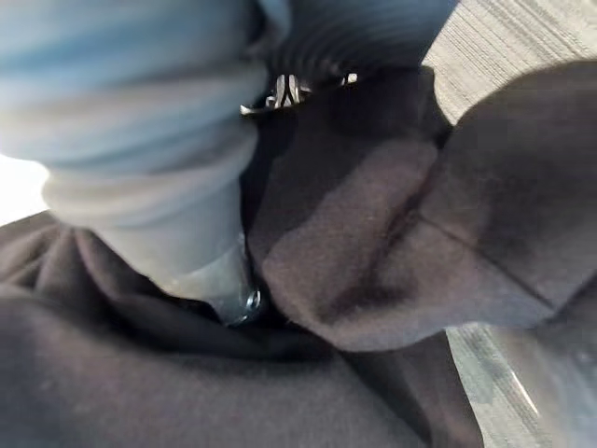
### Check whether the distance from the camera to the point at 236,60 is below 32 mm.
No

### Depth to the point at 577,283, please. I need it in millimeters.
70 mm

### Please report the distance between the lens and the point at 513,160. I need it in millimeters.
82 mm

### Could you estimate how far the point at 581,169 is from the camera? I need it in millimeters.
73 mm

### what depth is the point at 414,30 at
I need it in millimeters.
78 mm

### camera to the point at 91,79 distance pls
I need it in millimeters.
41 mm

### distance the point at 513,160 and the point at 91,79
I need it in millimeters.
103 mm

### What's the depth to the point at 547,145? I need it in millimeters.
78 mm

